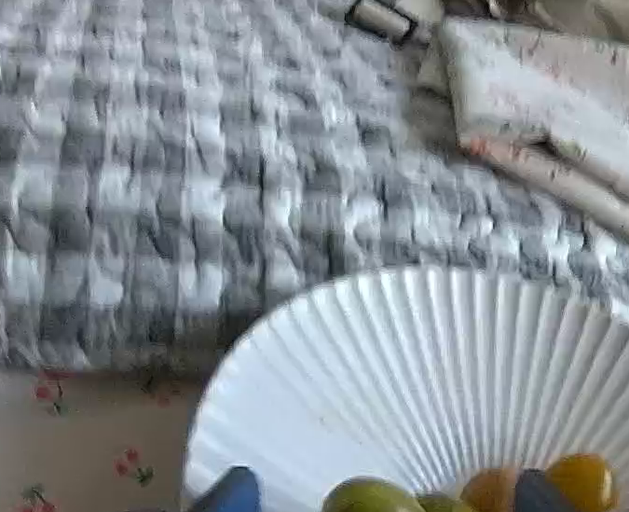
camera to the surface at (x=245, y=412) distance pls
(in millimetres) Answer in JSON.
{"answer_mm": 194}

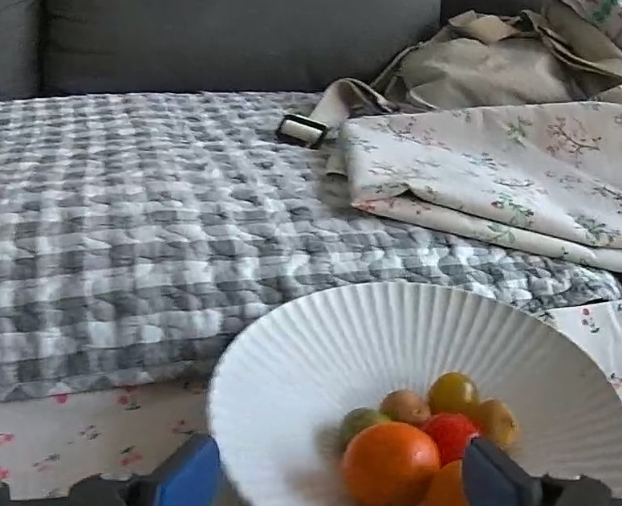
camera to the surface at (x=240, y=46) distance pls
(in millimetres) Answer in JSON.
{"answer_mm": 768}

